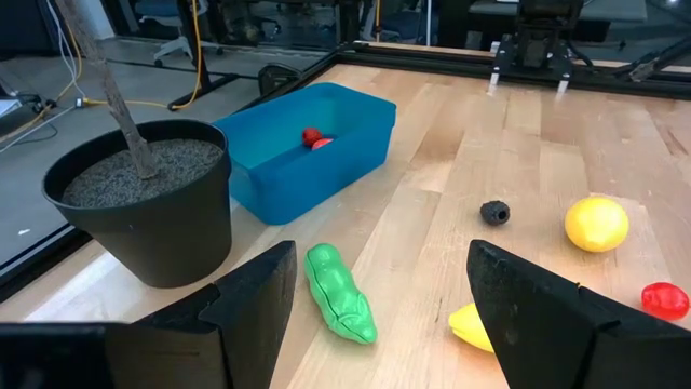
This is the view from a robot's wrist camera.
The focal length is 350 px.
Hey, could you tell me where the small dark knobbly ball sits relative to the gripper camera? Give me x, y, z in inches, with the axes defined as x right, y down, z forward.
(5.2, 0.5, 12.3)
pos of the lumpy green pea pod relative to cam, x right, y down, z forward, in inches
(-0.2, 2.6, 9.1)
